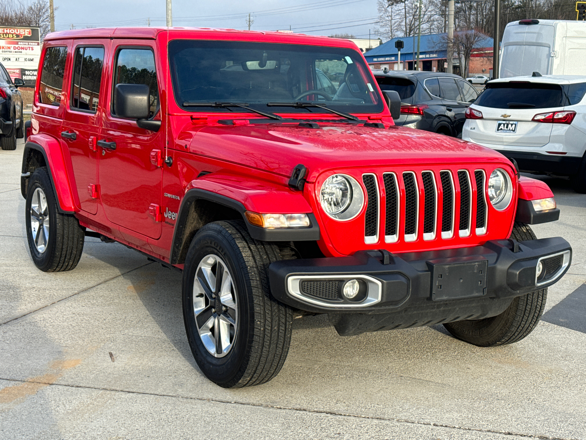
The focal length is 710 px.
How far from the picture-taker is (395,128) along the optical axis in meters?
4.70

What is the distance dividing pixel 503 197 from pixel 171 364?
2.07 m

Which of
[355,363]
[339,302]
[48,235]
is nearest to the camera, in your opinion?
[339,302]

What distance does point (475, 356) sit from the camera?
429 centimetres

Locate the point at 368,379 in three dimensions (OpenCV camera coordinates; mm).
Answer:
(416, 872, 3896)

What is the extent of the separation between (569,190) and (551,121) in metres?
1.58

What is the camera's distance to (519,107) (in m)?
9.91

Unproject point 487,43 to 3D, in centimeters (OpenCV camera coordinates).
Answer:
(1594, -1447, 5825)

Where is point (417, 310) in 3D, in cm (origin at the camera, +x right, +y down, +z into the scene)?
(60, 44, 346)

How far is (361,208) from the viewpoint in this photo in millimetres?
3396

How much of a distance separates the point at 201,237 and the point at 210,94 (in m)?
1.19

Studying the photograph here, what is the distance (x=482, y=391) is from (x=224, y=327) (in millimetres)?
1404

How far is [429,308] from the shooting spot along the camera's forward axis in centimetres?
347

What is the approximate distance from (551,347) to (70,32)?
171 inches

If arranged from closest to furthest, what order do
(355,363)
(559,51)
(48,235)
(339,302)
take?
(339,302) → (355,363) → (48,235) → (559,51)

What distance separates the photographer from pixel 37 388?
3.71 meters

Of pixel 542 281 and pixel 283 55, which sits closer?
pixel 542 281

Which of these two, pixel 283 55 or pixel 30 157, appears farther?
pixel 30 157

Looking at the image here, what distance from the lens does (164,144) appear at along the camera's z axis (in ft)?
14.1

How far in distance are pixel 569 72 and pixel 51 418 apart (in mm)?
14042

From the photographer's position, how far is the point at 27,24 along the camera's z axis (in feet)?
169

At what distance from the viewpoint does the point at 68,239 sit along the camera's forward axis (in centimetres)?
575

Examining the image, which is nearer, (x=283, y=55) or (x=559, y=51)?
(x=283, y=55)
